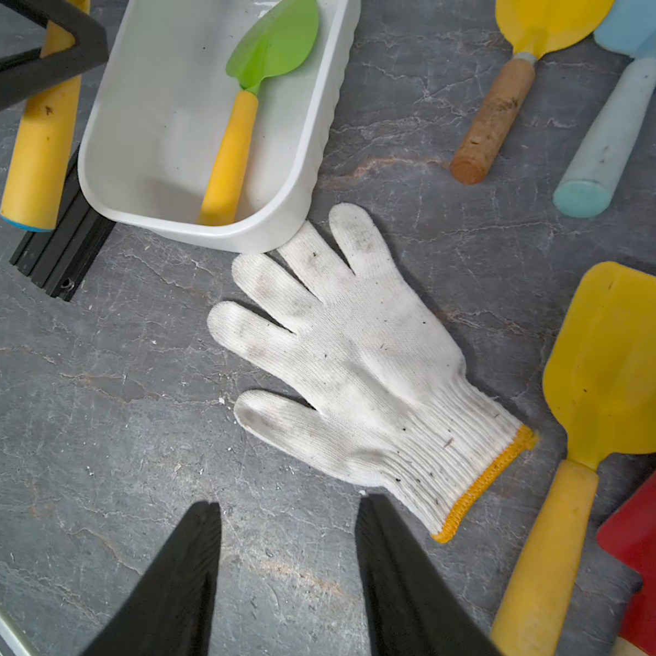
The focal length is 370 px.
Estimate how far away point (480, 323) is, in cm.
23.3
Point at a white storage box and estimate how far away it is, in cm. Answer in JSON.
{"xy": [166, 90], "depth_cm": 31.3}
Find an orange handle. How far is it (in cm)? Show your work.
Location: (474, 158)
Edge pixels: (461, 182), (528, 55)
Apparent span = √((528 - 461)² + (182 - 55)²) = 144 px
True span ≈ 9.1 cm
Depth = focal length × true span / apparent span = 370 × 9.1 / 144 = 23.4 cm
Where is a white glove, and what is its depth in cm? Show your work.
Location: (401, 429)
Edge pixels: (277, 448), (441, 324)
Apparent span = √((441 - 277)² + (448 - 324)²) = 206 px
True span ≈ 12.6 cm
Depth = focal length × true span / apparent span = 370 × 12.6 / 206 = 22.6 cm
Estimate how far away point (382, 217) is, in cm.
26.1
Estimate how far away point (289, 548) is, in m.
0.24
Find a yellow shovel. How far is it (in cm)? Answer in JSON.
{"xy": [653, 341], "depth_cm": 20.1}
